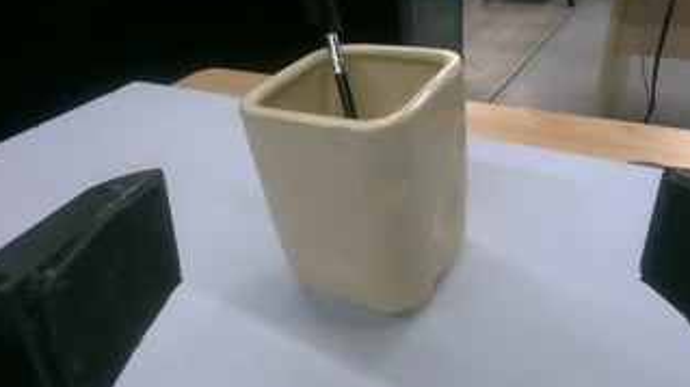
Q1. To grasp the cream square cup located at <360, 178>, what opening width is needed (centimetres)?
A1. about 9.7 centimetres

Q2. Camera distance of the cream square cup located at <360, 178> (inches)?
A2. about 7.0 inches

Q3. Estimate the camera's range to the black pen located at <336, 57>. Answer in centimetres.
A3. about 23.4 centimetres

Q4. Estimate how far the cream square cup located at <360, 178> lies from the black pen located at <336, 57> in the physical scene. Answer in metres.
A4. about 0.085 metres

